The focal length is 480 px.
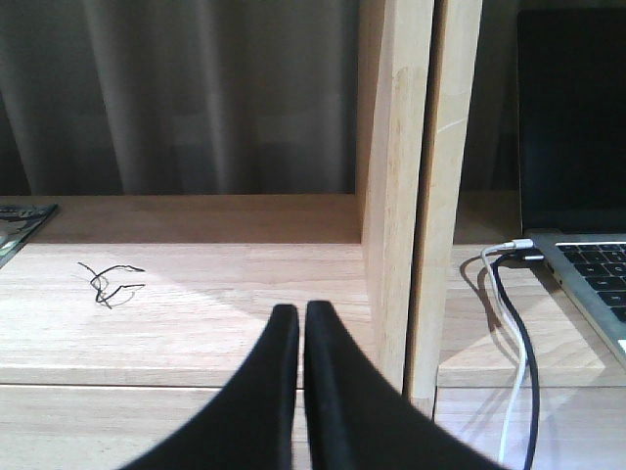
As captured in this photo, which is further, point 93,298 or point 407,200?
point 93,298

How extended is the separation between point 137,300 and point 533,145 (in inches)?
15.50

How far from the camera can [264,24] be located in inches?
23.12

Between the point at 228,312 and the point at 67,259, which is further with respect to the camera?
the point at 67,259

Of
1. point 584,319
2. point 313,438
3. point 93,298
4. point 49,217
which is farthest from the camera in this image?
point 49,217

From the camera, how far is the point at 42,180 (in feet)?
2.241

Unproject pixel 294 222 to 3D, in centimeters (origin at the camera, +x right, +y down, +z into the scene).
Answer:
(-0.8, 0.8, 52.8)

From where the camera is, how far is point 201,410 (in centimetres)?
7.5

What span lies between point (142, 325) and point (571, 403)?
318 millimetres

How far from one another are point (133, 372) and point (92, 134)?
1.386 feet

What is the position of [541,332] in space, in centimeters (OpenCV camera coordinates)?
(17.6, 8.6, 36.0)

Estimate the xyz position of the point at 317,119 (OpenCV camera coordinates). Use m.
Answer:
(0.020, -0.126, 0.638)

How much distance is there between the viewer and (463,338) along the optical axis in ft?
1.168

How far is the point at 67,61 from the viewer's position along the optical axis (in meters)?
0.617

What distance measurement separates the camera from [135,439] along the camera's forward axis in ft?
1.205

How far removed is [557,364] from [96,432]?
33.5cm

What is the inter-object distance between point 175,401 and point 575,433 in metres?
0.290

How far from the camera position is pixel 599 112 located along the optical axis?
47.1 cm

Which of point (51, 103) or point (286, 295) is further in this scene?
point (51, 103)

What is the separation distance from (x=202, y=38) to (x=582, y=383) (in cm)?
51.9

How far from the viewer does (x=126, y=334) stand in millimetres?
367

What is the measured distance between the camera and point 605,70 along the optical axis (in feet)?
1.543

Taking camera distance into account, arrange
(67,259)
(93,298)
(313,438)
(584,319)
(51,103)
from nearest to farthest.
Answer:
1. (313,438)
2. (584,319)
3. (93,298)
4. (67,259)
5. (51,103)
